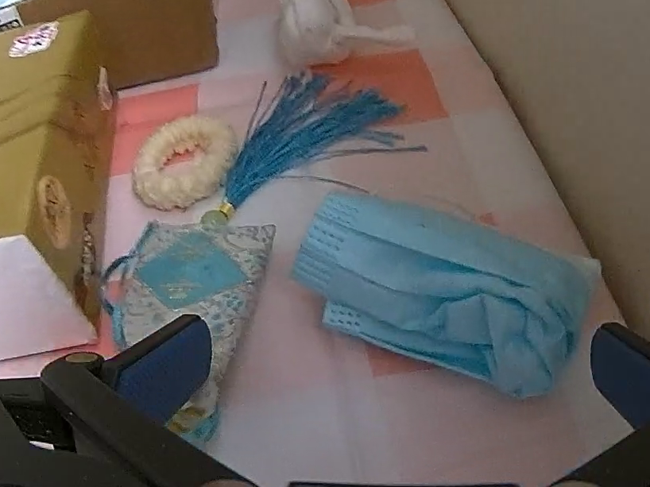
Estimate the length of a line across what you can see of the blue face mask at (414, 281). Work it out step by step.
True span: about 8.2 cm
Edges: (300, 243), (578, 336)
Span in the image = sqrt((578 - 300)^2 + (336 - 243)^2) = 293 px
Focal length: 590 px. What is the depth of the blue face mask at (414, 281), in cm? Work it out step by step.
Distance = focal length * true span / span in the image = 590 * 8.2 / 293 = 16.5 cm
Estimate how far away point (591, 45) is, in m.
0.195
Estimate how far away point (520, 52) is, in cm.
25.4
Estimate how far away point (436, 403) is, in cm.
16.4
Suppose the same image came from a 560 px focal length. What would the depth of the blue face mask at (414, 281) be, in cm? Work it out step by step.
Distance = focal length * true span / span in the image = 560 * 8.2 / 293 = 15.7 cm
